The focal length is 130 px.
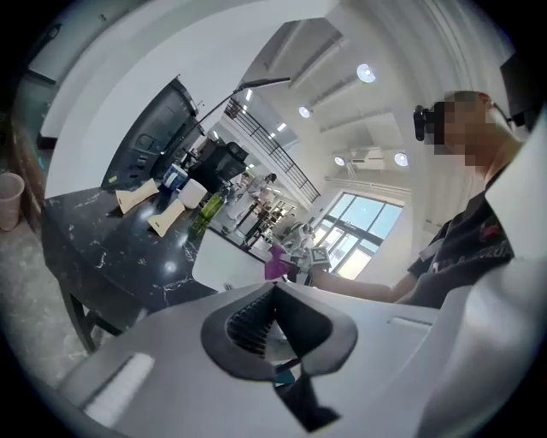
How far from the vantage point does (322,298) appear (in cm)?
7.6

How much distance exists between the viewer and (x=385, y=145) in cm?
324.8

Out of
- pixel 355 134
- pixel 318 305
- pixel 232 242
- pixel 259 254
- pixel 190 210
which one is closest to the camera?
pixel 318 305

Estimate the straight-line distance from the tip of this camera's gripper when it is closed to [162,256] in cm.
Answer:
23.4

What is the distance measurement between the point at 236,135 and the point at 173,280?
6.03 metres

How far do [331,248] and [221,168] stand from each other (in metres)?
4.81

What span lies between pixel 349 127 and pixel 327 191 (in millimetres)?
3197

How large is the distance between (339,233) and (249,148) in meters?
5.21

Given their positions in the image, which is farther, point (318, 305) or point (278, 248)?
point (278, 248)

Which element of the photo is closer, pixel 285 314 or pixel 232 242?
pixel 285 314

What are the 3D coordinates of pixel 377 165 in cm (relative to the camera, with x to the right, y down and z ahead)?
(401.5, -204.2, 396.8)

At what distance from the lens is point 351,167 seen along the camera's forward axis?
495.9 centimetres

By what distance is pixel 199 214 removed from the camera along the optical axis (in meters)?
0.50

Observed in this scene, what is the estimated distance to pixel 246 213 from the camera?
9.917ft

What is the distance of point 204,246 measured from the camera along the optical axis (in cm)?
35.8

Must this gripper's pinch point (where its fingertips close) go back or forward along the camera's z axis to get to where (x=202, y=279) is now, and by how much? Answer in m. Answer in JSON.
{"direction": "forward", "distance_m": 0.130}

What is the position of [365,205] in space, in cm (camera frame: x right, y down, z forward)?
(381.1, -52.5, 465.7)

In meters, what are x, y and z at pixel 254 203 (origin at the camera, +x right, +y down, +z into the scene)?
(-0.455, -0.370, 3.084)

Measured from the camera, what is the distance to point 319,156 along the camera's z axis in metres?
5.69

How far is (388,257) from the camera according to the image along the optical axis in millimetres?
2880

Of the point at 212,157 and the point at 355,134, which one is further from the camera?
the point at 355,134

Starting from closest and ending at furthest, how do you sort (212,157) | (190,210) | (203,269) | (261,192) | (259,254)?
(203,269), (190,210), (259,254), (212,157), (261,192)

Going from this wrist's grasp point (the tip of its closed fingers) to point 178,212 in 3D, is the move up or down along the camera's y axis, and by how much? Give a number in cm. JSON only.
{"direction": "up", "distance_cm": 7.1}

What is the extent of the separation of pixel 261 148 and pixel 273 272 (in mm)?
5836

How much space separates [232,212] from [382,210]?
515.2 centimetres

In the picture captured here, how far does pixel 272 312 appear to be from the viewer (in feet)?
0.31

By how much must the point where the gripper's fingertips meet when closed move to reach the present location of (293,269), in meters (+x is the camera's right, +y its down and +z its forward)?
(0.068, 0.138, 0.346)
